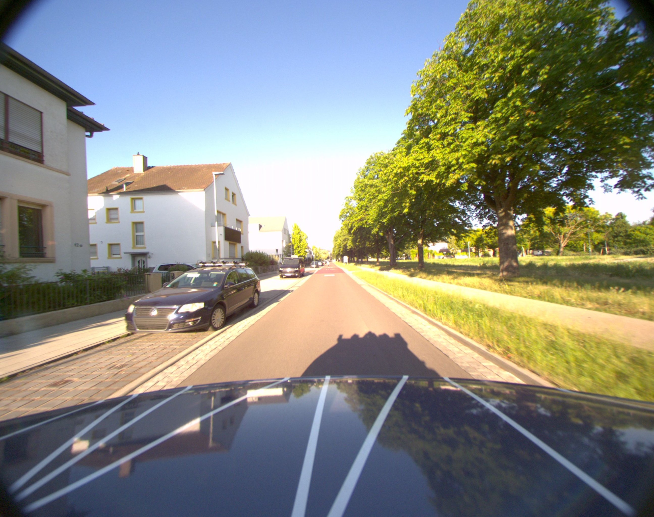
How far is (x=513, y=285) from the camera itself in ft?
26.2

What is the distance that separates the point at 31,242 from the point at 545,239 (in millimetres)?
72907

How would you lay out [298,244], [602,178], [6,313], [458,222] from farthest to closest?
[298,244] → [458,222] → [602,178] → [6,313]

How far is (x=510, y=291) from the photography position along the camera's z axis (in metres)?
7.31

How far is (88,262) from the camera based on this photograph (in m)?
9.54

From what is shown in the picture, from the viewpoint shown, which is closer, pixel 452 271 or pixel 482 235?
pixel 452 271

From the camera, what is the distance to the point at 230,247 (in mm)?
21242

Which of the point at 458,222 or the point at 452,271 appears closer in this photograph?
the point at 452,271

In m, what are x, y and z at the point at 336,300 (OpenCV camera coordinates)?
(0.33, 1.65, 9.65)

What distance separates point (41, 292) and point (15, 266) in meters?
1.86

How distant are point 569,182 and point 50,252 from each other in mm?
21190

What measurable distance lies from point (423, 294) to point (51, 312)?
10.6 meters

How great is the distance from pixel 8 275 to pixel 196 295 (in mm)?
4405

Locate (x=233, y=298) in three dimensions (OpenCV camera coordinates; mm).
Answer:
(-2578, 1004, 6256)

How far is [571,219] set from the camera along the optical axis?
40.3 meters

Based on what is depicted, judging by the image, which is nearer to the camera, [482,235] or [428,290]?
[428,290]

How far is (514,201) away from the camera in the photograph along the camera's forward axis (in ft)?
38.4

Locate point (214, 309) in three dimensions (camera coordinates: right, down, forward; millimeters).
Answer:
(-2749, 1172, 5525)

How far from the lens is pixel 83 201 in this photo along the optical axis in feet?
30.9

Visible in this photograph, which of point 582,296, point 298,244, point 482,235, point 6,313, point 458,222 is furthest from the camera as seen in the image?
point 482,235

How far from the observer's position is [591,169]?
35.0 feet

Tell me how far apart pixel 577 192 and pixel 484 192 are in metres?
3.46

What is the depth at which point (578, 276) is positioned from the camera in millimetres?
7828
